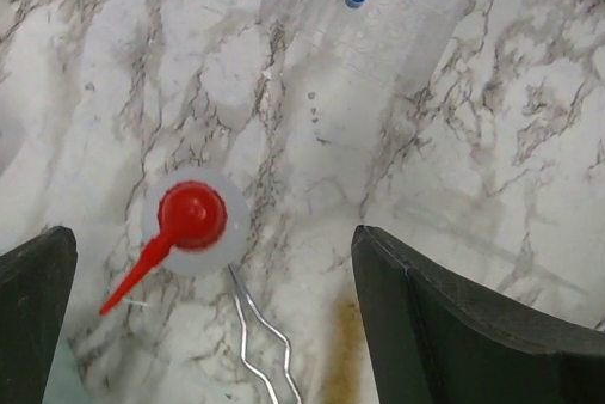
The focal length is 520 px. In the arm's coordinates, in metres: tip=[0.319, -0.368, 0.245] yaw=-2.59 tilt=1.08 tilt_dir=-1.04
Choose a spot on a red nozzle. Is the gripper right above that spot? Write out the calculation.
Red nozzle: pixel (192, 208)
Spot straight below the gripper: (219, 258)
Offset right in the image ≈ -0.011 m
Offset up in the image ≈ 0.020 m
Image right, in the arm's axes = (cos(yaw), sin(yaw)) = (cos(-2.59), sin(-2.59)) = (-0.852, -0.524)
Image up, in the arm's axes = (-sin(yaw), cos(yaw)) = (0.524, -0.852)
Move = offset right * image right + offset up * image up = -0.011 * (-0.852, -0.524) + 0.020 * (0.524, -0.852) = (0.020, -0.011) m
Goal = tip + move = (0.319, -0.368) + (0.020, -0.011) = (0.339, -0.379) m
Length of the move = sqrt(0.020^2 + (-0.011)^2) = 0.023 m
Lined up (within 0.02 m)? 0.023 >= 0.02, so no
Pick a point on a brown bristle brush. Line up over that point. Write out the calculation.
Brown bristle brush: pixel (339, 391)
Spot straight below the gripper: (219, 258)
Offset right in the image ≈ 0.083 m
Offset up in the image ≈ -0.088 m
Image right, in the arm's axes = (cos(yaw), sin(yaw)) = (cos(-2.59), sin(-2.59)) = (-0.852, -0.524)
Image up, in the arm's axes = (-sin(yaw), cos(yaw)) = (0.524, -0.852)
Move = offset right * image right + offset up * image up = 0.083 * (-0.852, -0.524) + (-0.088) * (0.524, -0.852) = (-0.117, 0.031) m
Goal = tip + move = (0.319, -0.368) + (-0.117, 0.031) = (0.202, -0.337) m
Length of the move = sqrt((-0.117)^2 + 0.031^2) = 0.121 m
Lined up before moving (within 0.02 m)? 0.121 >= 0.02, so no
